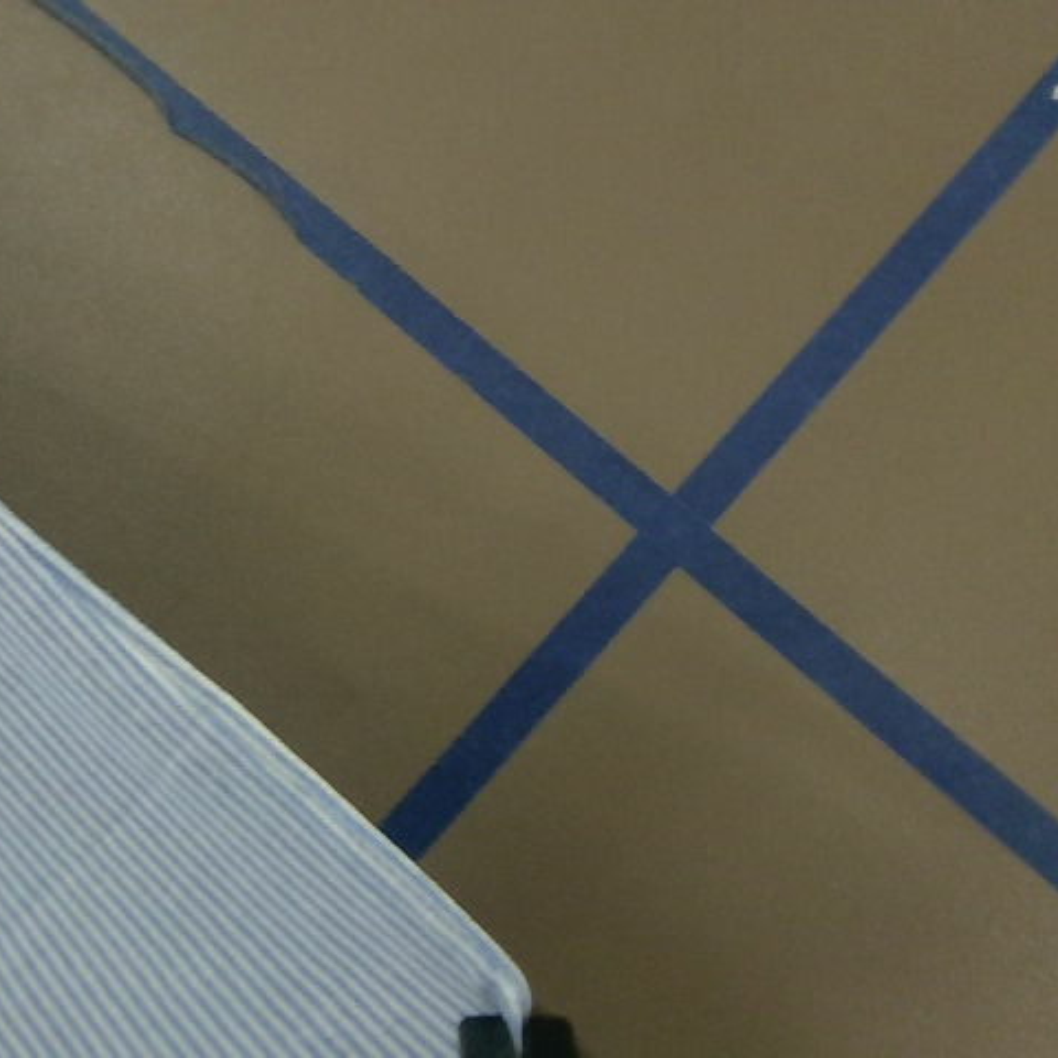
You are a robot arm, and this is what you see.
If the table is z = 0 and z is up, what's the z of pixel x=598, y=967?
0.0 centimetres
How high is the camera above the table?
20.2 centimetres
